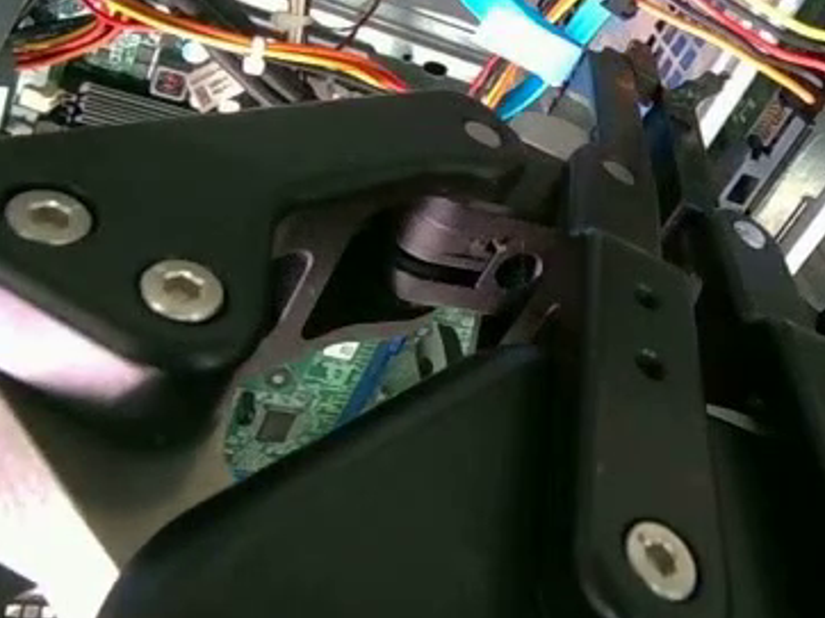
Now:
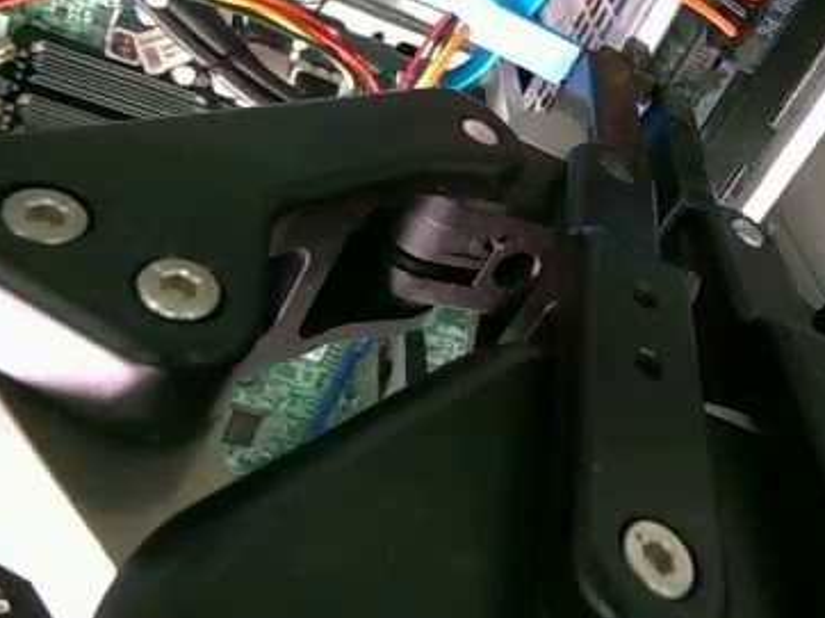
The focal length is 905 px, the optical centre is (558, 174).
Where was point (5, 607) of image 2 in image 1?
hidden
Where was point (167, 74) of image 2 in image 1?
[214, 109]
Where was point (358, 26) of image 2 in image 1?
[386, 48]
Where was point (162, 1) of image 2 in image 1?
[258, 68]
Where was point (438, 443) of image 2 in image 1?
on the gripper
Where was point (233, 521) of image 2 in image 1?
on the gripper
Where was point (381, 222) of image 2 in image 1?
on the gripper
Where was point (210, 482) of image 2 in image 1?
on the gripper
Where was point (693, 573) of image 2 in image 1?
on the gripper
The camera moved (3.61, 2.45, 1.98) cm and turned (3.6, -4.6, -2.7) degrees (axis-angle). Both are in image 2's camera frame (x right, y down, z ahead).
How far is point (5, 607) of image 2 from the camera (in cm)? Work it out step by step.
In image 1: hidden, so can't triangulate
Estimated depth ≈ 32.8 cm
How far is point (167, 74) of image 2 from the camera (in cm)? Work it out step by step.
In image 1: (214, 109)
Lens distortion: small
Corrected for the turn = (214, 109) rotated by (-3.6, 4.6, 2.7) degrees = (298, 153)
Parallax in x = 298 - 167 = 131 px
Pixels from centre = 298 - 558 = -260 px
Depth = (focal length · move right - pixels from centre · move ahead) / parallax = (905 · 3.61 - (-260) · 1.98) / 131 = (3267.05 - (-514.8)) / 131 = 3781.85 / 131 = 28.9 cm
